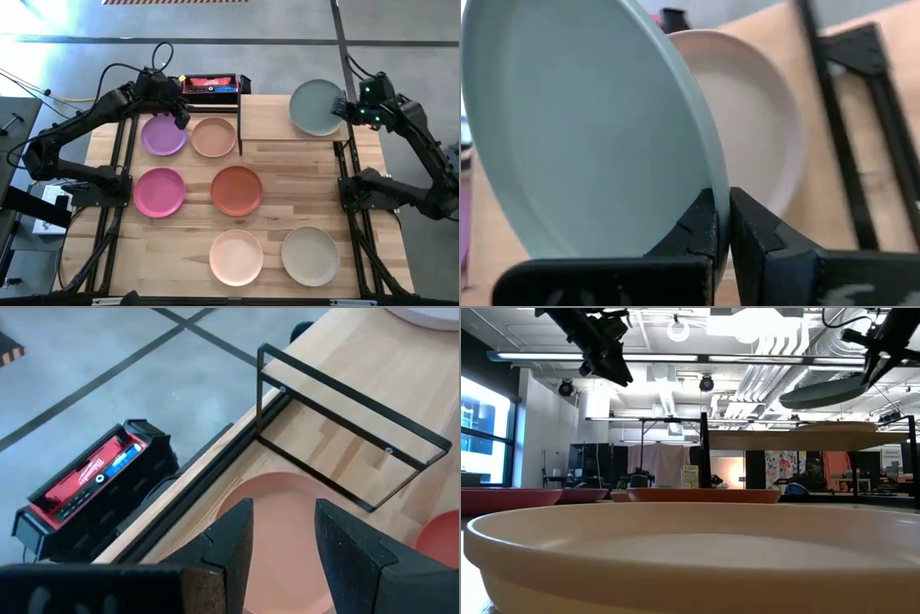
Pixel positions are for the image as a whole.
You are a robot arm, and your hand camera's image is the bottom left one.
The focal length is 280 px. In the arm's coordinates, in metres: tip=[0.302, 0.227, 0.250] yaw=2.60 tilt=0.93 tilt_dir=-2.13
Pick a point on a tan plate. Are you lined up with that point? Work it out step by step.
Tan plate: at (278, 507)
Going straight down, the gripper lands at: (267, 598)
Error right in the picture ~ 0.016 m
Error up in the picture ~ 0.115 m
Picture right, in the arm's axes = (cos(yaw), sin(yaw)) = (cos(2.60), sin(2.60)) = (-0.857, 0.516)
Picture up, in the arm's axes = (-sin(yaw), cos(yaw)) = (-0.516, -0.857)
Move = error right * picture right + error up * picture up = 0.016 * (-0.857, 0.516) + 0.115 * (-0.516, -0.857) = (-0.073, -0.090) m
Goal = tip + move = (0.302, 0.227) + (-0.073, -0.090) = (0.229, 0.137) m
Length of the move = sqrt((-0.073)**2 + (-0.090)**2) = 0.116 m
Lined up (within 0.02 m)? 0.116 >= 0.02, so no
